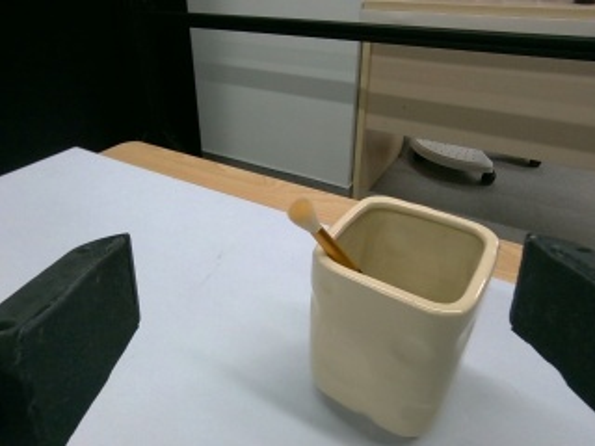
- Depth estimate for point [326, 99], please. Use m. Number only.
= 1.479
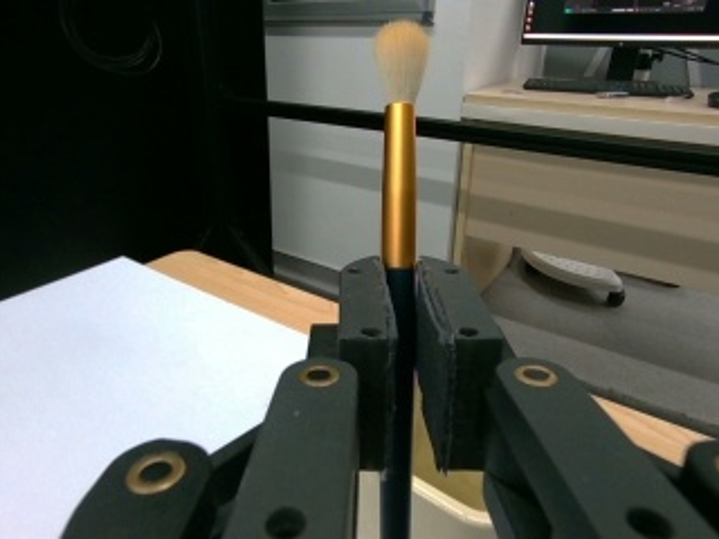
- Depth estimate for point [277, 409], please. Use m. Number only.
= 0.063
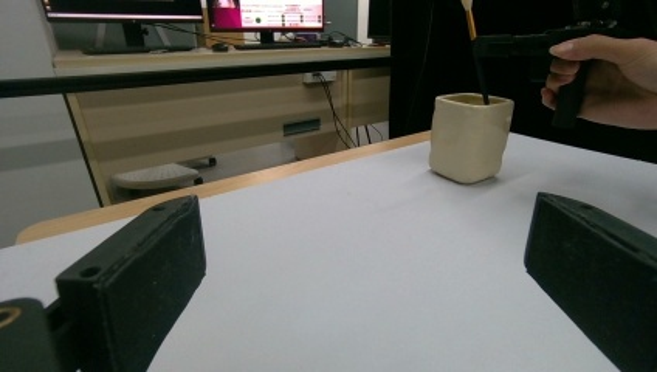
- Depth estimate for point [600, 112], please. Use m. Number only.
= 0.378
